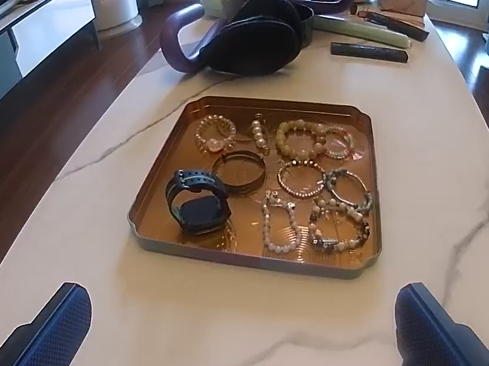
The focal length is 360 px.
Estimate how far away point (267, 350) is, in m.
0.272
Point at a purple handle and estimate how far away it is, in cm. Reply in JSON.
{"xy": [173, 44], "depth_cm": 52.4}
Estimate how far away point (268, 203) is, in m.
0.382
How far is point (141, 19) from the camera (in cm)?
189.6
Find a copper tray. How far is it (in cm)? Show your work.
Location: (153, 192)
Edge pixels: (148, 173), (379, 195)
Span in the image = √((379 - 148)² + (195 - 173)²) = 232 px
Actual span ≈ 26.3 cm
Depth = focal length × actual span / span in the image = 360 × 26.3 / 232 = 40.8 cm
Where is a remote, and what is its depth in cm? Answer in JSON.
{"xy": [369, 50], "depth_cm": 60.9}
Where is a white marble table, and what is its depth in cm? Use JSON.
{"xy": [240, 339], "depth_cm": 28.0}
